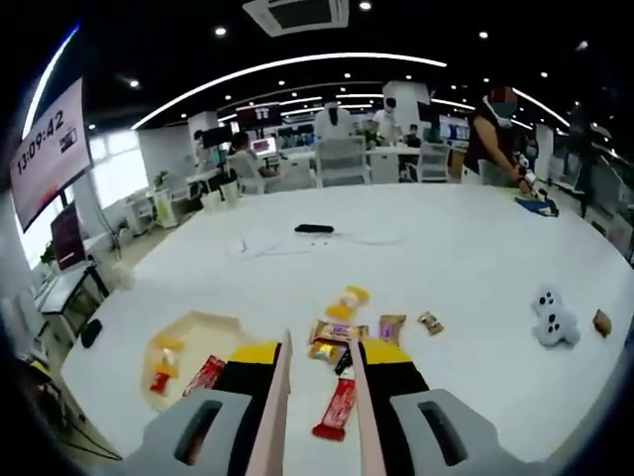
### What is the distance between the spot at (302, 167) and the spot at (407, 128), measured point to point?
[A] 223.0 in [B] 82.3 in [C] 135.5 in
[C] 135.5 in

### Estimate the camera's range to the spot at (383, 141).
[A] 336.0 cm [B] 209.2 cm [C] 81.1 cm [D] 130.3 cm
[A] 336.0 cm

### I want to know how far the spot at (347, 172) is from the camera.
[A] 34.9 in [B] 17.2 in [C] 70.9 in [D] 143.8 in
[C] 70.9 in

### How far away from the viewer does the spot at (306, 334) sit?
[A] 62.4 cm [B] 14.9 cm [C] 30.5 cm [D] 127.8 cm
[C] 30.5 cm

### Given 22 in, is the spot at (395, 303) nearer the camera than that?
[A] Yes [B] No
[A] Yes

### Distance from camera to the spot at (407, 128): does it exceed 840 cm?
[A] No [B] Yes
[A] No

